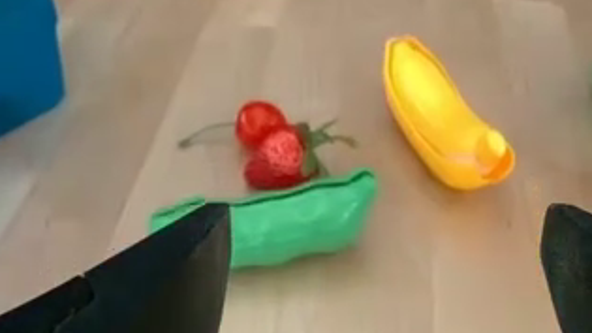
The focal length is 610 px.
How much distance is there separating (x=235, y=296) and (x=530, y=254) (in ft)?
0.41

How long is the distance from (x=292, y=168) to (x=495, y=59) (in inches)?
6.40

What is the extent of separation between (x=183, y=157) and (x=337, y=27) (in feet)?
0.46

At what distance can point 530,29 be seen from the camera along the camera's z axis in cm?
37.7

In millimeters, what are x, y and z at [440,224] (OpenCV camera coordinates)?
(65, 26, 269)

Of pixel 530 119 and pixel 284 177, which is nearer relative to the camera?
pixel 284 177

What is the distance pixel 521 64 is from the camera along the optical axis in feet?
1.16

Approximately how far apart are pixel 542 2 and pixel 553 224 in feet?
1.13

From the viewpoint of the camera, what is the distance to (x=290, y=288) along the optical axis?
0.811 feet

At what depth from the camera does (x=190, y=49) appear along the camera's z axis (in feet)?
1.20

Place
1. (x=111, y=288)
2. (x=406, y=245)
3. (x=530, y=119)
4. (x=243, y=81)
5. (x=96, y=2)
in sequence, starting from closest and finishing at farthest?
(x=111, y=288) < (x=406, y=245) < (x=530, y=119) < (x=243, y=81) < (x=96, y=2)

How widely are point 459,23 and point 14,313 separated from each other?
0.36 metres

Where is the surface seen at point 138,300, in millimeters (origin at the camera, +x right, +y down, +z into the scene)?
(-18, 15, 72)

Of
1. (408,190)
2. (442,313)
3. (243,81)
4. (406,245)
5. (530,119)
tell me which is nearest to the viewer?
(442,313)

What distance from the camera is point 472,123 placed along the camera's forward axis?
0.26 meters

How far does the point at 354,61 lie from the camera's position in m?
0.35

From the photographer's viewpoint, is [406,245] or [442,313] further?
[406,245]

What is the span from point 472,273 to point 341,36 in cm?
18.1

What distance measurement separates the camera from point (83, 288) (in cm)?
7.4

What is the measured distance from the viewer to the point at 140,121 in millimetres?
320

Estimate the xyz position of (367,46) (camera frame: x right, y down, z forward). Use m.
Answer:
(0.044, -0.073, 0.366)

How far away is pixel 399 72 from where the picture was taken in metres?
0.30

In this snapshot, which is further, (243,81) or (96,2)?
(96,2)
